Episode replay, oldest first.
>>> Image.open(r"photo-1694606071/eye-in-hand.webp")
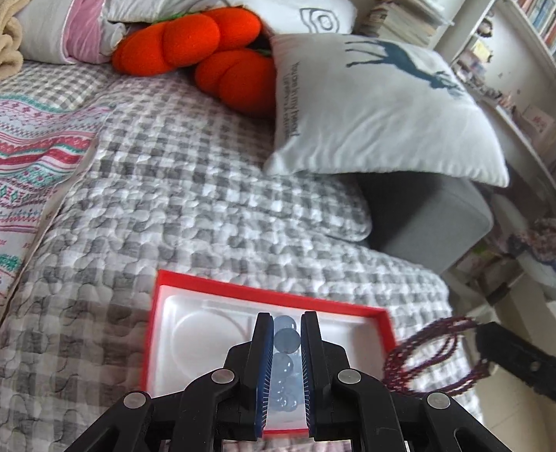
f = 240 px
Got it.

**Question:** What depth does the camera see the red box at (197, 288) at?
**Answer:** 0.178 m

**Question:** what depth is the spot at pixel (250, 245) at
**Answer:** 0.293 m

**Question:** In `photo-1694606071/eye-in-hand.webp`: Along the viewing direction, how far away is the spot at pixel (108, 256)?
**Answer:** 0.213 m

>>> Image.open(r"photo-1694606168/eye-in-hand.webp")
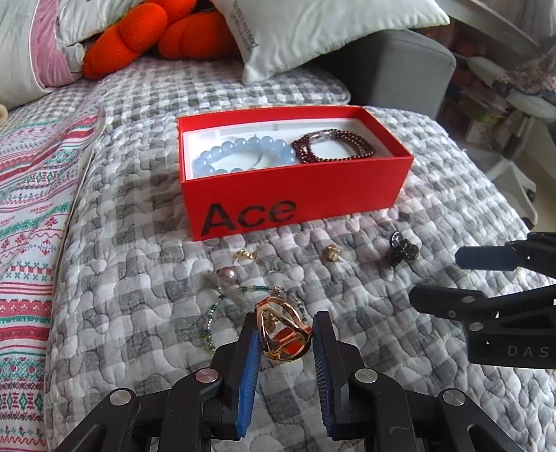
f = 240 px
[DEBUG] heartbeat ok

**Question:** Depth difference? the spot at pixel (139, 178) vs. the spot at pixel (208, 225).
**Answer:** 0.054 m

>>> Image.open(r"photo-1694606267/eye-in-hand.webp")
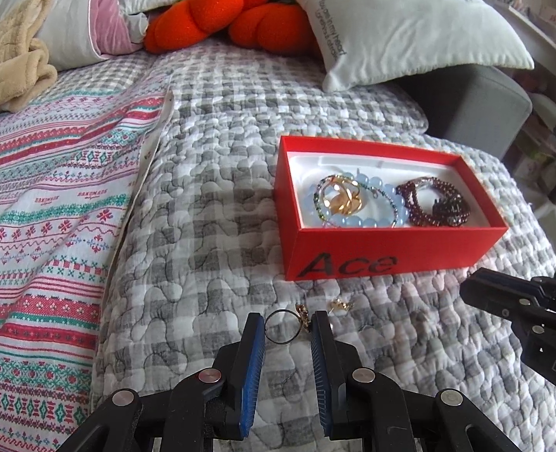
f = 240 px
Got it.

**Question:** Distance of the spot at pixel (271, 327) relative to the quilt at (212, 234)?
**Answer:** 0.086 m

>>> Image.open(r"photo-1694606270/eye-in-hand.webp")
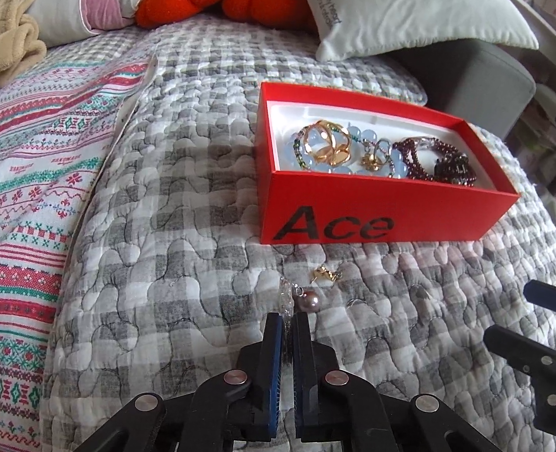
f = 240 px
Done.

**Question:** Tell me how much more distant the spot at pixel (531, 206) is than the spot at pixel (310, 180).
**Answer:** 0.121 m

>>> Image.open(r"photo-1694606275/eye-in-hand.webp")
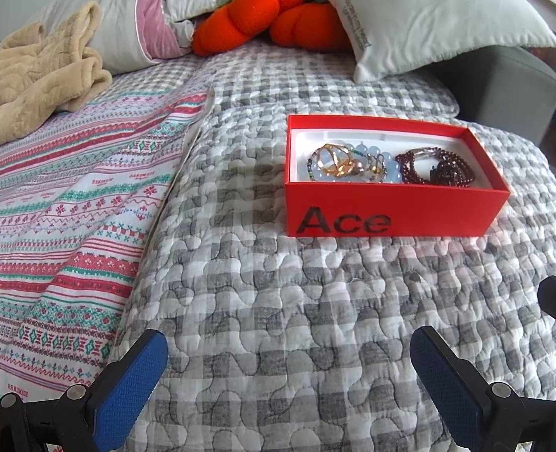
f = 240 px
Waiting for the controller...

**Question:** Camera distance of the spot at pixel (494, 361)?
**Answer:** 0.143 m

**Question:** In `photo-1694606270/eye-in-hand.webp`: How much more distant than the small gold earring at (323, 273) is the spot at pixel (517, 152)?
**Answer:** 0.882 m

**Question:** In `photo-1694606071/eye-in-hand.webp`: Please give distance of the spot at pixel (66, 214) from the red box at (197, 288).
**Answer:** 0.175 m

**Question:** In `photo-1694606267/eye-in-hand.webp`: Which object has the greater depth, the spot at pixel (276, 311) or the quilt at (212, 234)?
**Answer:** the quilt at (212, 234)

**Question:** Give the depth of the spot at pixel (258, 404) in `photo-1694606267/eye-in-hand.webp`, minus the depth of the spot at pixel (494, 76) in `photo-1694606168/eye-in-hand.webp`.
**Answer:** -0.473 m

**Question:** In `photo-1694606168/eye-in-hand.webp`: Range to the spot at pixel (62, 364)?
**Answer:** 0.138 m

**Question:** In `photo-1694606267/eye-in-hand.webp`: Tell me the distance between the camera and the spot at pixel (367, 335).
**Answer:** 0.176 m

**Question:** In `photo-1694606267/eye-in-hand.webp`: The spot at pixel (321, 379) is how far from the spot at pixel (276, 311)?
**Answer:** 0.103 m

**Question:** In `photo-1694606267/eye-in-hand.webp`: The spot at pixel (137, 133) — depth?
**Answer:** 0.351 m

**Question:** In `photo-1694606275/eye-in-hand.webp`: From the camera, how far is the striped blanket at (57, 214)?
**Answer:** 0.343 m

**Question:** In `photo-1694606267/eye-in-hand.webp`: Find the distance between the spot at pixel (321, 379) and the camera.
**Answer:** 0.080 m

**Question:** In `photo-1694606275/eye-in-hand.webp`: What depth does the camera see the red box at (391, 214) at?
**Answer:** 0.203 m

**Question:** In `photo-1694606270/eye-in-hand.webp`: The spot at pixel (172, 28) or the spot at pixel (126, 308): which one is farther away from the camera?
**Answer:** the spot at pixel (172, 28)

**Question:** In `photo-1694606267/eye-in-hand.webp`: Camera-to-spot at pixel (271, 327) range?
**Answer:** 0.174 m

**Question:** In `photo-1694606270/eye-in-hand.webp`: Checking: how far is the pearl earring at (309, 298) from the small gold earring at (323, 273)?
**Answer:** 0.022 m

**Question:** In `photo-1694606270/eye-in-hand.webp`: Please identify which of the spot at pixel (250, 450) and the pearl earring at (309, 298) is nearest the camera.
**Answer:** the spot at pixel (250, 450)

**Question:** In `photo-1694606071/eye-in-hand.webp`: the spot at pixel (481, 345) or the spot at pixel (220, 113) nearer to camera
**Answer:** the spot at pixel (481, 345)

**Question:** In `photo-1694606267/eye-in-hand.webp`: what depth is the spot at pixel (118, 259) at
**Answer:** 0.227 m

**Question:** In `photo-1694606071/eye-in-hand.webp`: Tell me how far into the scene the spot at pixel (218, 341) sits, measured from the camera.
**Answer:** 0.170 m

